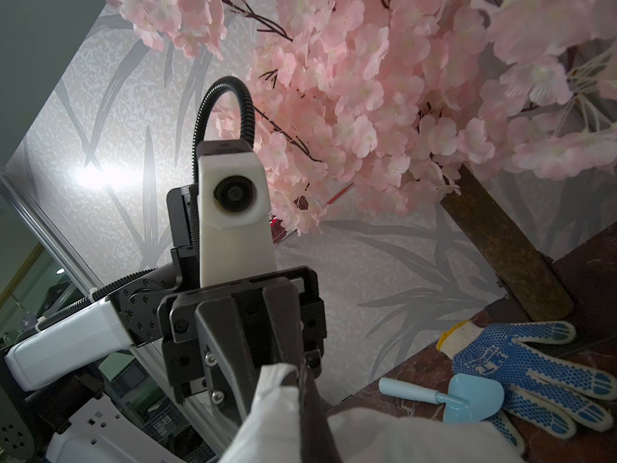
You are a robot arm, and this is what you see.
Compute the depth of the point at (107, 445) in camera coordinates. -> 30.1cm.
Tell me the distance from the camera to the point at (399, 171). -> Maybe 30.2cm.
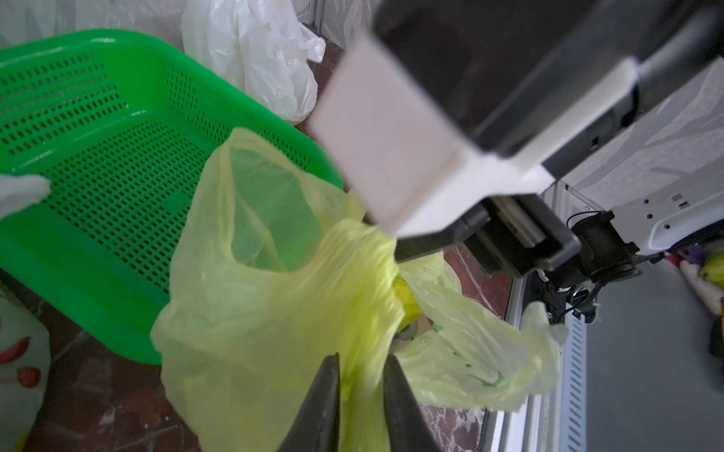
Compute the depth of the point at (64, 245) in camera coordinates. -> 26.0cm.
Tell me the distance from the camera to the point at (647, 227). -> Maybe 31.6cm.
